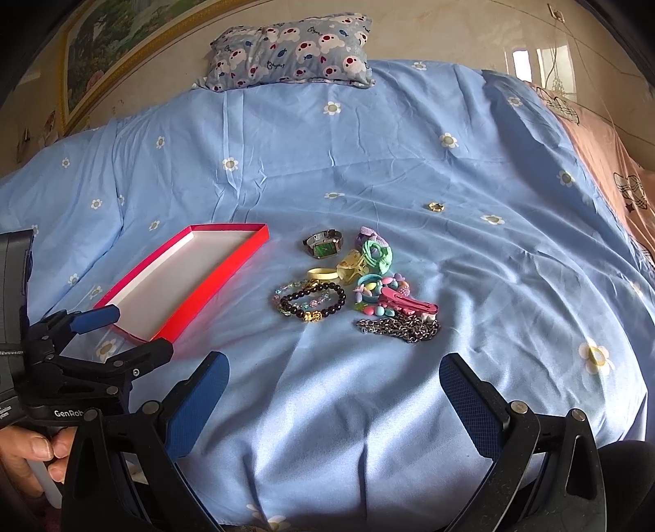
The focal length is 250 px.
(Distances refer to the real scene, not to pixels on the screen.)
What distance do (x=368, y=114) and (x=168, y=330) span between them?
66.4 centimetres

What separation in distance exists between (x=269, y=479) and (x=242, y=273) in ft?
0.932

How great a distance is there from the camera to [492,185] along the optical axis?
472 mm

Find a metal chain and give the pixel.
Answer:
(399, 327)

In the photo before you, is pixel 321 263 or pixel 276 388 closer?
pixel 276 388

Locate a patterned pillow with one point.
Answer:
(290, 50)

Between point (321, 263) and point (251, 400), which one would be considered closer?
point (251, 400)

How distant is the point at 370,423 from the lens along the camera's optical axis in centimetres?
14.5

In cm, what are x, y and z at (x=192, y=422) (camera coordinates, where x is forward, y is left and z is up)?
(6.8, 4.9, -4.9)

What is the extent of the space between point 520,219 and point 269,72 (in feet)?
2.474

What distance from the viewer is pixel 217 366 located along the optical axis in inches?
3.65

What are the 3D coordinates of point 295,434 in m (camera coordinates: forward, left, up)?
(0.150, 0.026, -0.106)

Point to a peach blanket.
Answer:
(614, 163)

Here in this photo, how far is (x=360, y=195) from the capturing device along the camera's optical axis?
524 mm

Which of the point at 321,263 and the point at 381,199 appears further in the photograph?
the point at 381,199

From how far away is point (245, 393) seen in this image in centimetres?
17.5

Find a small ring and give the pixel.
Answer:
(436, 207)

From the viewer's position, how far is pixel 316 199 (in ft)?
1.766

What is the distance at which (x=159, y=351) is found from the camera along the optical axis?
5.35 inches

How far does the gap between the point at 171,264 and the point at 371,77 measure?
70.3cm

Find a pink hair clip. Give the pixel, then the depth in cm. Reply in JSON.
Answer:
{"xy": [409, 305], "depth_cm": 22.8}

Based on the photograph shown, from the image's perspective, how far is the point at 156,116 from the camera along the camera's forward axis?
1.946ft
